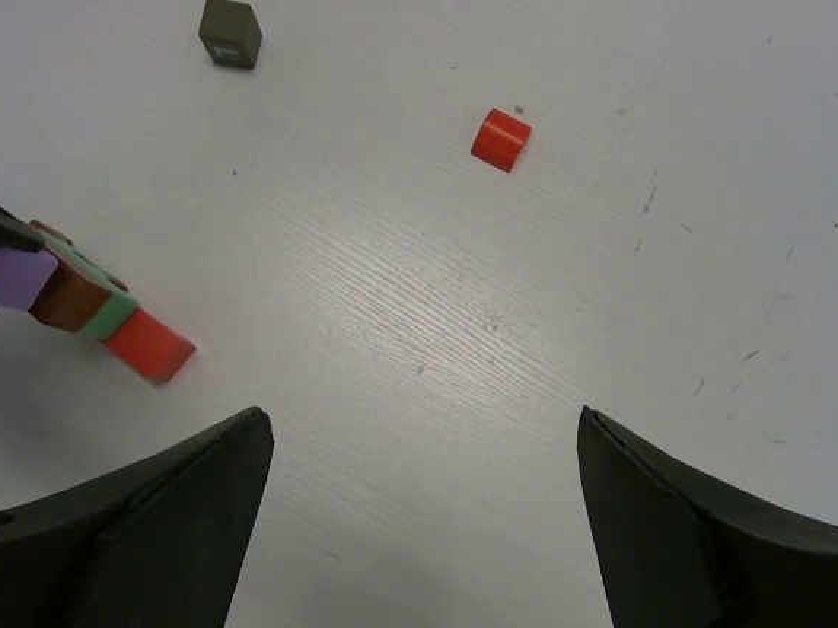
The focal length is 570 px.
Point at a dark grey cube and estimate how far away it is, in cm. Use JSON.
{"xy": [232, 37], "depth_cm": 37.0}
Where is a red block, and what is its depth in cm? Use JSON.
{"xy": [153, 350], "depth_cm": 34.1}
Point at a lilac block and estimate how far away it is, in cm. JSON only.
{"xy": [15, 276], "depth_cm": 25.7}
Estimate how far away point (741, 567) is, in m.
0.068
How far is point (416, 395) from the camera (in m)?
0.373
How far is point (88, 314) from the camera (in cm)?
30.6
